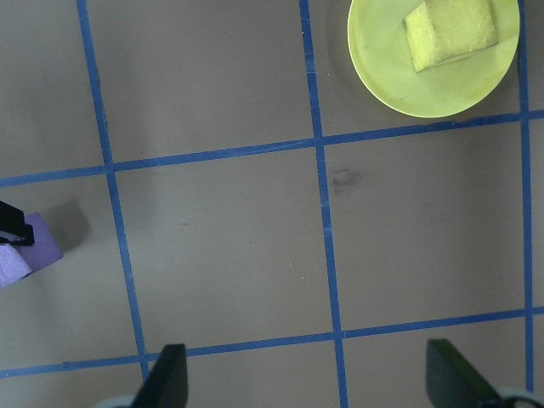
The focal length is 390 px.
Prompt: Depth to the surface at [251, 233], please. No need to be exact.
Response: 0.47 metres

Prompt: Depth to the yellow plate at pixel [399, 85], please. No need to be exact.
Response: 0.44 metres

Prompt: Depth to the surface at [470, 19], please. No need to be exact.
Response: 0.37 metres

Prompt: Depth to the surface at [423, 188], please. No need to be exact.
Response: 0.46 metres

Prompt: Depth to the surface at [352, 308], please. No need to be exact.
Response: 0.48 metres

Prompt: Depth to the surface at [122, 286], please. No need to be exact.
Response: 0.48 metres

